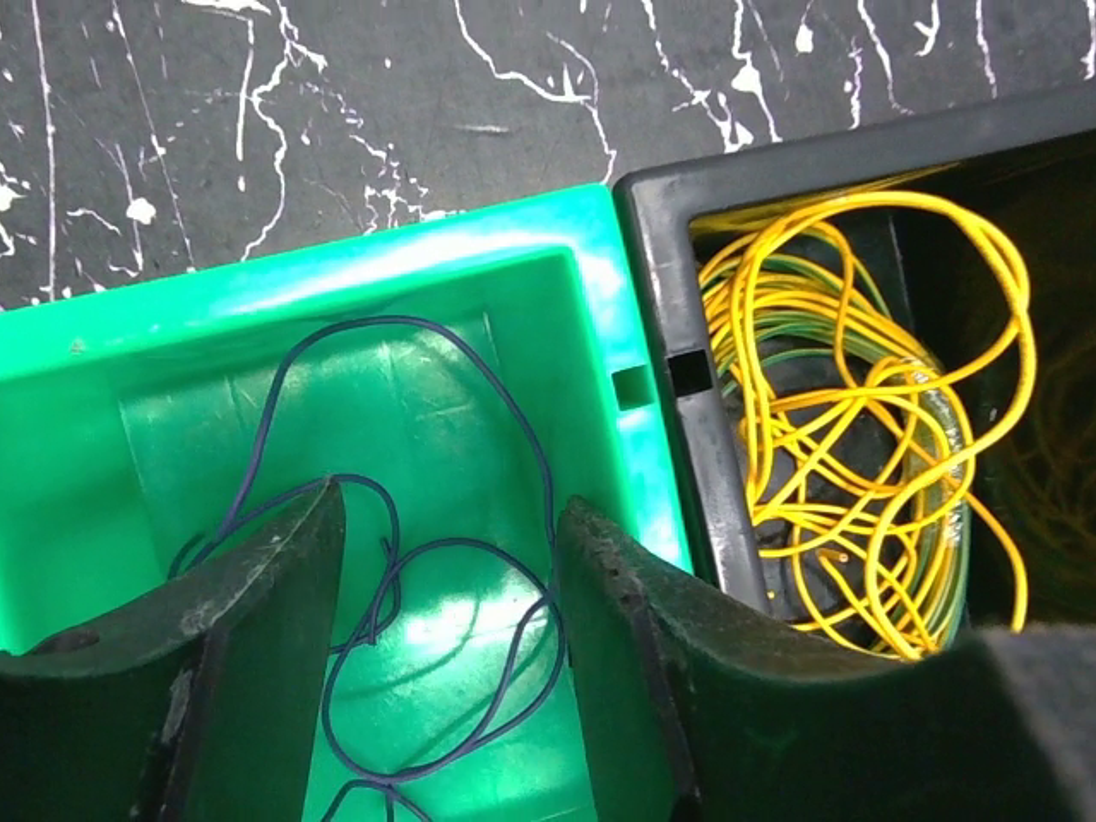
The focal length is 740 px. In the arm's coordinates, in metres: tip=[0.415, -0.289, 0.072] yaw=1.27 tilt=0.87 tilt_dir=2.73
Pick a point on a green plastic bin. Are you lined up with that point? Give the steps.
Green plastic bin: pixel (119, 454)
Going straight down, the gripper lands at: (423, 483)
Error right in the picture ≈ -0.075 m
Error up in the picture ≈ 0.008 m
Picture right, in the arm's axes = (cos(yaw), sin(yaw)) = (cos(1.27), sin(1.27)) = (0.296, 0.955)
Picture up, in the arm's axes = (-sin(yaw), cos(yaw)) = (-0.955, 0.296)
Move = error right * picture right + error up * picture up = -0.075 * (0.296, 0.955) + 0.008 * (-0.955, 0.296) = (-0.030, -0.069) m
Goal = tip + move = (0.415, -0.289) + (-0.030, -0.069) = (0.385, -0.358) m
Distance to move = sqrt((-0.030)^2 + (-0.069)^2) = 0.075 m
Lined up (within 0.02 m)? 0.075 >= 0.02, so no
